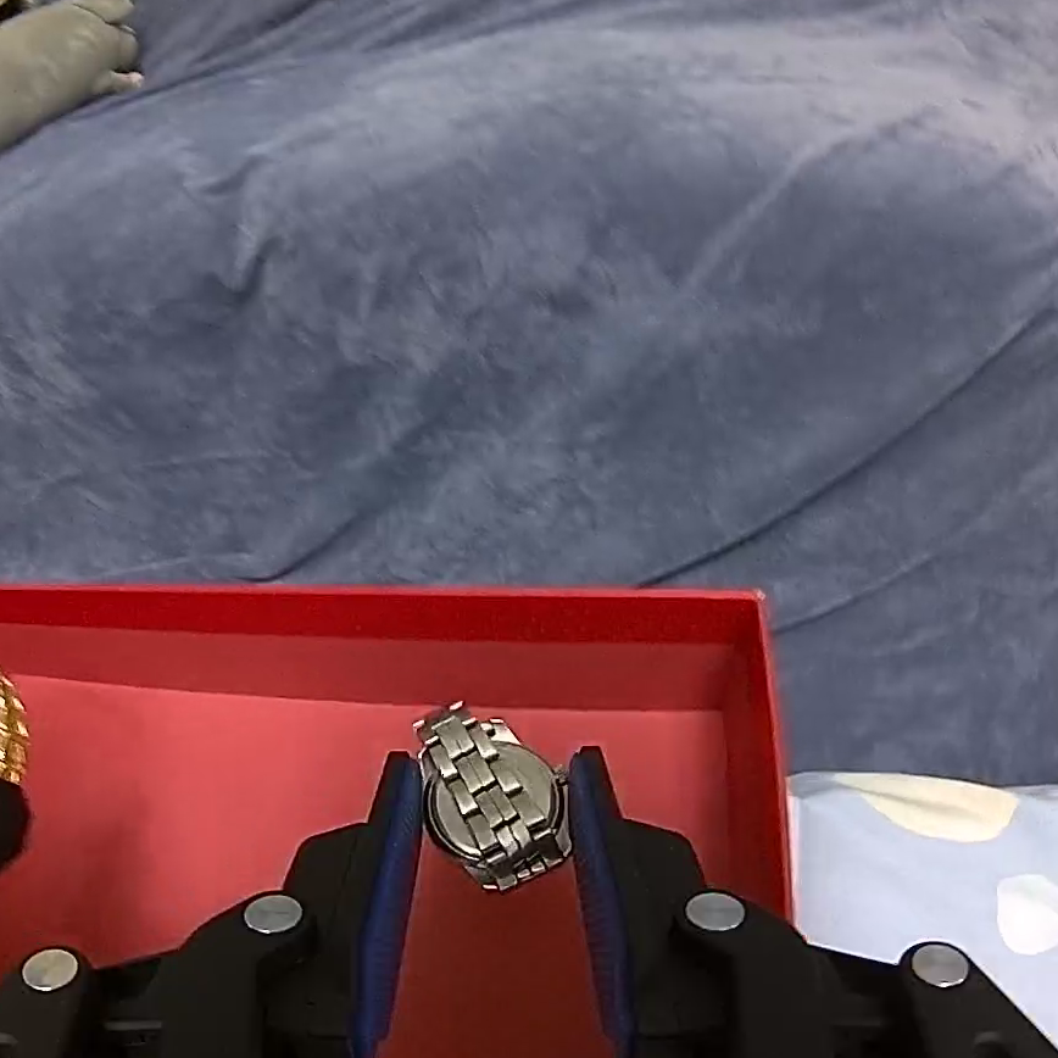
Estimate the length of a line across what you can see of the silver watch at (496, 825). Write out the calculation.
True size ≈ 3.0 cm
Opposite edges: (485, 718), (504, 889)
Apparent size = √((504 - 485)² + (889 - 718)²) = 172 px
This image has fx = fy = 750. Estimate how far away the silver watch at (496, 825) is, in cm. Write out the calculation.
Distance = focal length × true size / apparent size = 750 × 3.0 / 172 = 13.1 cm
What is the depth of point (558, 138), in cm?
47.7
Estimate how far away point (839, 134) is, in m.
0.43
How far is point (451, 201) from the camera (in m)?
0.50
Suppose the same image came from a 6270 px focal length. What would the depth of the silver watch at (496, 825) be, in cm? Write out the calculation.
Distance = focal length × true size / apparent size = 6270 × 3.0 / 172 = 109.4 cm
